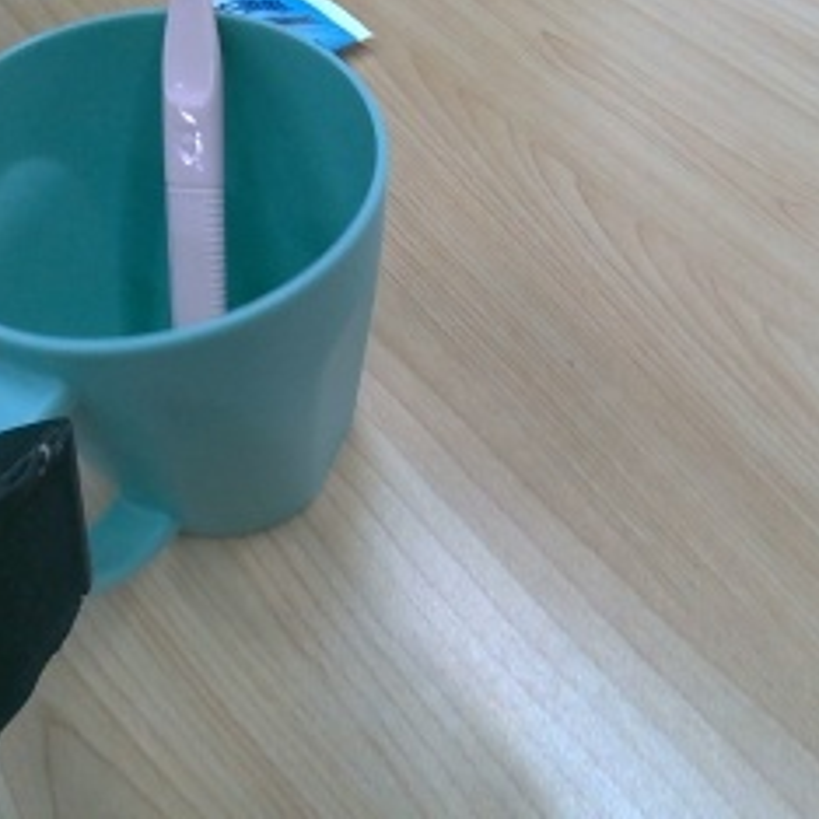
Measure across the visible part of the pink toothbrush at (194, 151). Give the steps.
Actual span ~ 1.2 cm
Edges: (167, 152), (223, 151)
Apparent span = sqrt((223 - 167)**2 + (152 - 151)**2) = 56 px
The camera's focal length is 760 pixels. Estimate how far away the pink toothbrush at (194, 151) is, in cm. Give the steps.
Distance from the camera = focal length * actual span / apparent span = 760 * 1.2 / 56 = 16.3 cm
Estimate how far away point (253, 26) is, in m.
0.160
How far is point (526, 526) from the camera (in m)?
0.208
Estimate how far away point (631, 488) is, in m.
0.215
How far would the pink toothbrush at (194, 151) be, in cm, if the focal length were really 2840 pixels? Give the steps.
Distance from the camera = focal length * actual span / apparent span = 2840 * 1.2 / 56 = 60.9 cm
